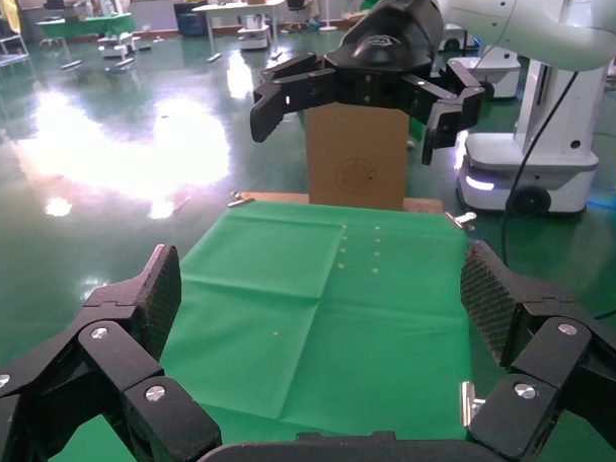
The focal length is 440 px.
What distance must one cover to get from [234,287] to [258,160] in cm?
233.6

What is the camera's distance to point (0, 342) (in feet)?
5.684

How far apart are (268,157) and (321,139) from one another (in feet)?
4.929

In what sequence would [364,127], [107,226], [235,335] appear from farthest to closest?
1. [107,226]
2. [364,127]
3. [235,335]

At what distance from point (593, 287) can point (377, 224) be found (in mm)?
1273

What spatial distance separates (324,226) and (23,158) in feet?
10.014

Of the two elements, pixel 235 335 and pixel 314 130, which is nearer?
pixel 235 335

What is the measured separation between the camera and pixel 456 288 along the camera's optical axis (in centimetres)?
85.2

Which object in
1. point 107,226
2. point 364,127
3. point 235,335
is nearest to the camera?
point 235,335

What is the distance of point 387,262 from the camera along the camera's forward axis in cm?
91.7

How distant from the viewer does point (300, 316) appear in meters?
0.789

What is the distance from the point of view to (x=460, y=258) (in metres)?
0.931

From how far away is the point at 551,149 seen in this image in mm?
2105

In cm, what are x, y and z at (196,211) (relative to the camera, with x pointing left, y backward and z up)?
(65.4, -254.9, 11.5)

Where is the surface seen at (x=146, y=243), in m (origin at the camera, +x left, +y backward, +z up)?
(0.852, -2.288, -0.067)

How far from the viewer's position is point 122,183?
2.827 meters

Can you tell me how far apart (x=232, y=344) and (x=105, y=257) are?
1.713 metres

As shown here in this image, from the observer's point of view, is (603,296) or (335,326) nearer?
(335,326)

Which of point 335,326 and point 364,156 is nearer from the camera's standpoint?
point 335,326

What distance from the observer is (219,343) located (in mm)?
737

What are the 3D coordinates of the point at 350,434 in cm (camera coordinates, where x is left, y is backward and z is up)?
(-5.7, -60.6, -28.0)

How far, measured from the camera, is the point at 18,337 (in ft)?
5.754

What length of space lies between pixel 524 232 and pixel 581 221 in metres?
0.337
